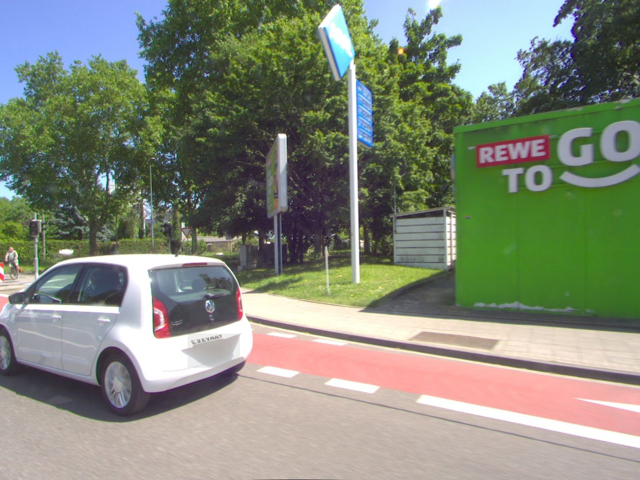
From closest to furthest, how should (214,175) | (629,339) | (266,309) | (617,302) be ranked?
(629,339) < (617,302) < (266,309) < (214,175)

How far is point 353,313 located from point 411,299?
201 cm

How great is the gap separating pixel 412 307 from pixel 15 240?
175ft

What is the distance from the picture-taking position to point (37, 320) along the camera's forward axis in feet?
13.9

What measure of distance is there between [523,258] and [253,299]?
6037 mm

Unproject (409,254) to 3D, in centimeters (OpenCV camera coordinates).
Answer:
(373, 59, 1669)

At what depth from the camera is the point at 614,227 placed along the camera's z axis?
293 inches

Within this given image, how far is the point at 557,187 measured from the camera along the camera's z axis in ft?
25.7

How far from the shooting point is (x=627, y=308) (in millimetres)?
7333

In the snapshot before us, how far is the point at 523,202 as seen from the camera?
26.6 feet

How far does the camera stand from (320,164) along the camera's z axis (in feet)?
62.2

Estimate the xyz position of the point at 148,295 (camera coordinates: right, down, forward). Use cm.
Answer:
(-157, 49, 350)

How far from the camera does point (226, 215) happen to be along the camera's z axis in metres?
20.6

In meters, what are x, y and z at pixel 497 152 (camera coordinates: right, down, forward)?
(3.56, -1.70, 8.22)

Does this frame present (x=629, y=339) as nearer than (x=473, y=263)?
Yes

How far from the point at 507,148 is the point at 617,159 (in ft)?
5.82

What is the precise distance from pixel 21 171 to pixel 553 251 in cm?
4165

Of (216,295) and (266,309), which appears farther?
(266,309)

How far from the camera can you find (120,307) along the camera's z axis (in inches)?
141

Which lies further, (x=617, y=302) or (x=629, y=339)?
(x=617, y=302)

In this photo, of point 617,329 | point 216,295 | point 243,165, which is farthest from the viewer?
point 243,165

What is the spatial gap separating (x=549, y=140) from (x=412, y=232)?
8.97 metres

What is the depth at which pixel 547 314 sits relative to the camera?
7890mm
